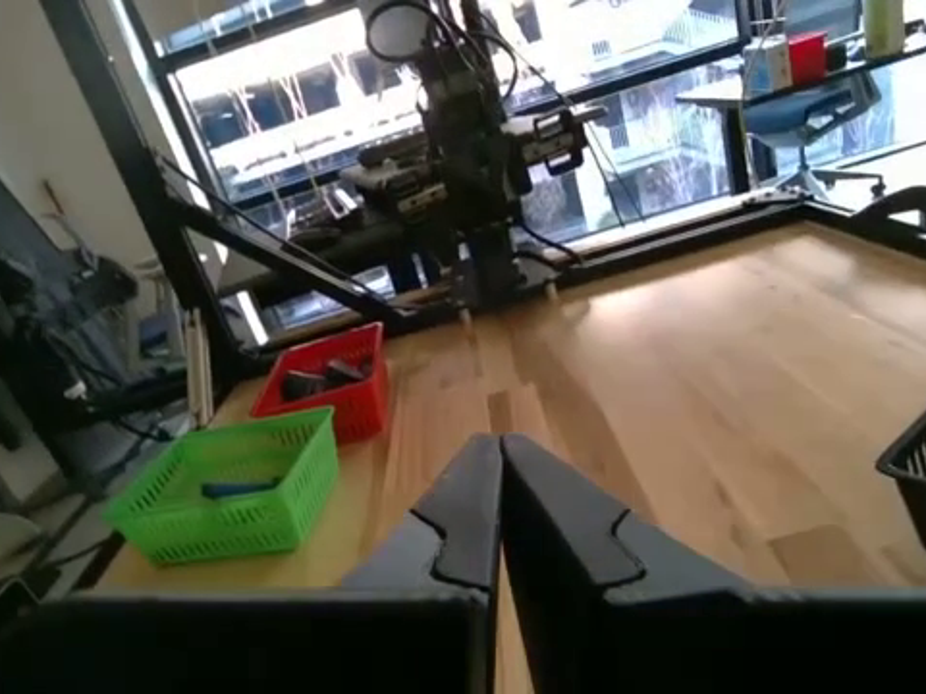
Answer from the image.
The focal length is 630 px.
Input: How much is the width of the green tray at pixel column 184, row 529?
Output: I'd estimate 16.5 cm.
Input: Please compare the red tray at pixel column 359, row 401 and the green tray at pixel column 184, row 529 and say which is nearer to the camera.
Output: The green tray is nearer.
